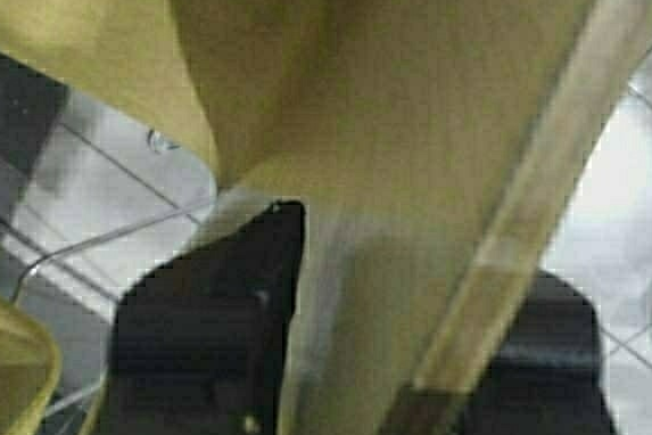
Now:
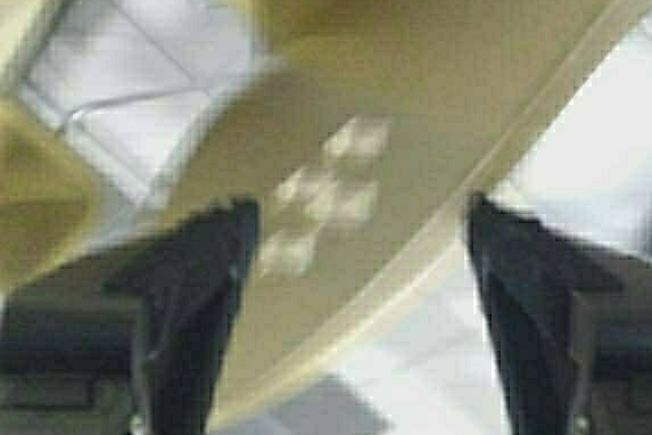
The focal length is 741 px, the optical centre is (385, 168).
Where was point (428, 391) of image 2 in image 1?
out of view
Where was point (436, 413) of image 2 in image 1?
out of view
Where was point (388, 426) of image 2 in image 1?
out of view
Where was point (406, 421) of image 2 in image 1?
out of view
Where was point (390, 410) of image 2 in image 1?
out of view
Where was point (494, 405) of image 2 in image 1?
out of view
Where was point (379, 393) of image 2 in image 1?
out of view
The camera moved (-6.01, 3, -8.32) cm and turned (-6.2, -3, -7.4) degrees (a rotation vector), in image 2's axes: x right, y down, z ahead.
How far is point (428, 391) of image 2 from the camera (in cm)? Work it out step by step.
Match in image 1: out of view, so can't triangulate
Depth by eye: about 140.2 cm
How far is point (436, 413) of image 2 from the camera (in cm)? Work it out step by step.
Match in image 1: out of view, so can't triangulate
Depth by eye: about 143.0 cm
